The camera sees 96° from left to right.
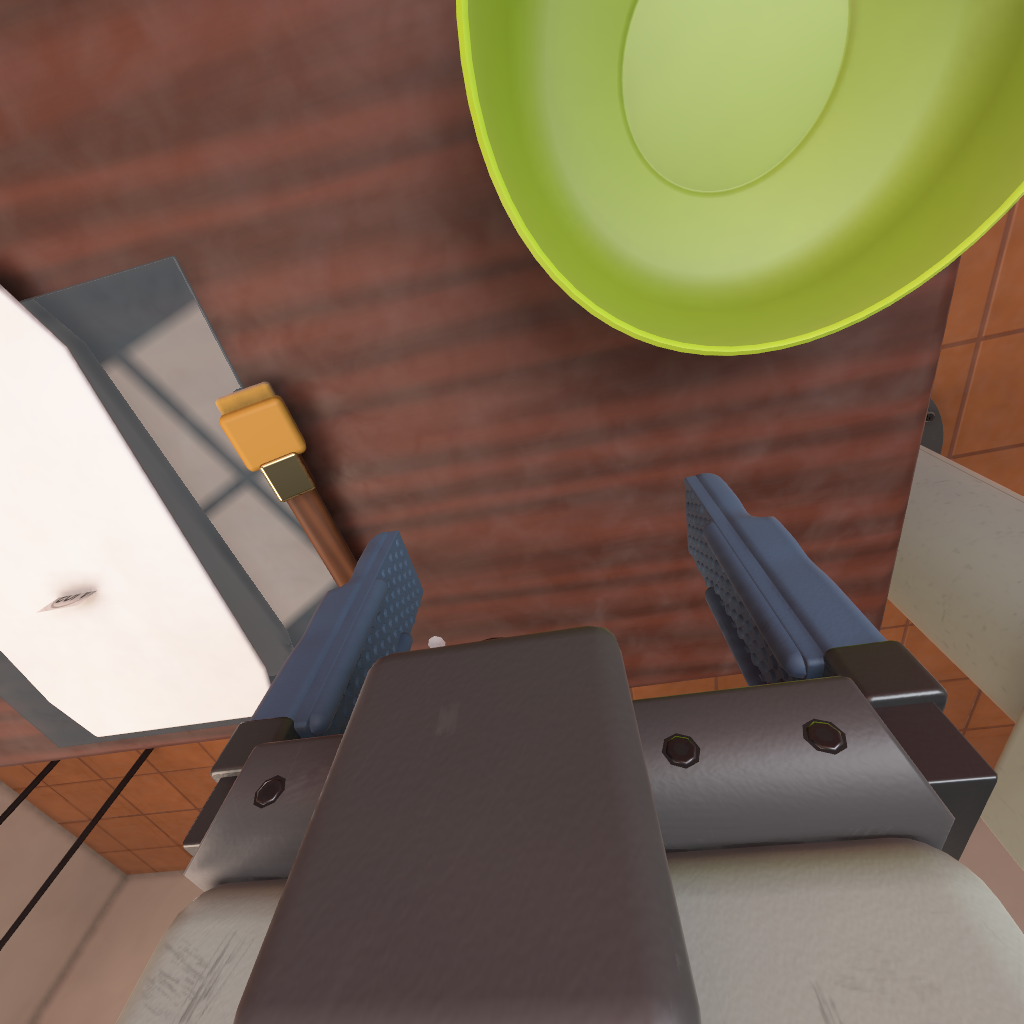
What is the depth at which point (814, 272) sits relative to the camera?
0.309m

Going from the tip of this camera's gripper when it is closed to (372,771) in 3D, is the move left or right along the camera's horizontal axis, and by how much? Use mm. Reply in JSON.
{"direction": "left", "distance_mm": 24}

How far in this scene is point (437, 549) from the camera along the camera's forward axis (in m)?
0.483

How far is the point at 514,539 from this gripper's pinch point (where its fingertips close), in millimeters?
317

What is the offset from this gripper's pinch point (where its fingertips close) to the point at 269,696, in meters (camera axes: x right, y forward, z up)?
(-0.064, -0.056, -0.032)

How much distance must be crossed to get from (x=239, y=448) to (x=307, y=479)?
0.058m

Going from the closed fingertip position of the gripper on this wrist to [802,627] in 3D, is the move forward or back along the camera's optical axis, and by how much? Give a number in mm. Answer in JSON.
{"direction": "back", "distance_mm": 72}

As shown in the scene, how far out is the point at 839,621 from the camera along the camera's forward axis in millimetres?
84

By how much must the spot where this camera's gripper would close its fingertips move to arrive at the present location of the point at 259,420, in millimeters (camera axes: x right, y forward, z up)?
(-222, 226, 86)

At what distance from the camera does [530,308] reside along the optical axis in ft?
1.196

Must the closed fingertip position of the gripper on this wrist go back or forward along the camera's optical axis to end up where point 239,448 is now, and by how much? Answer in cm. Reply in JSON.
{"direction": "forward", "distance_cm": 22.8}

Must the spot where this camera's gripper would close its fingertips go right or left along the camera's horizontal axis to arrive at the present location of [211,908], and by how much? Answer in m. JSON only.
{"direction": "left", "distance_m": 0.048}

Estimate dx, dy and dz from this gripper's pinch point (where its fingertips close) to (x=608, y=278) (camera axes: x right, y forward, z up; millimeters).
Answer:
(54, 151, 166)

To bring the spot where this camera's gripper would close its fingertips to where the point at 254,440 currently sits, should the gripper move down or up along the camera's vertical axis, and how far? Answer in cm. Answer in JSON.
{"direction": "up", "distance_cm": 7.0}

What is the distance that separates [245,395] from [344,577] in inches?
7.66

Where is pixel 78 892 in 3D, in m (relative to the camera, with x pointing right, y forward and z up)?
(-2.209, 2.339, -1.939)

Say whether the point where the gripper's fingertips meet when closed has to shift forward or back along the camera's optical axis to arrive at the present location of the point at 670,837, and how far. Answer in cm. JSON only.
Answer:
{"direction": "back", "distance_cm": 10.5}

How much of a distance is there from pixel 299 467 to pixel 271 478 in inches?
0.97

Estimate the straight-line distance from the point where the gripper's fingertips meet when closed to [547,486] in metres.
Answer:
0.288

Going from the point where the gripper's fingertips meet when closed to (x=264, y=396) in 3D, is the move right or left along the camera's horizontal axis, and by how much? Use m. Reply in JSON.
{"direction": "left", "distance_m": 0.221}
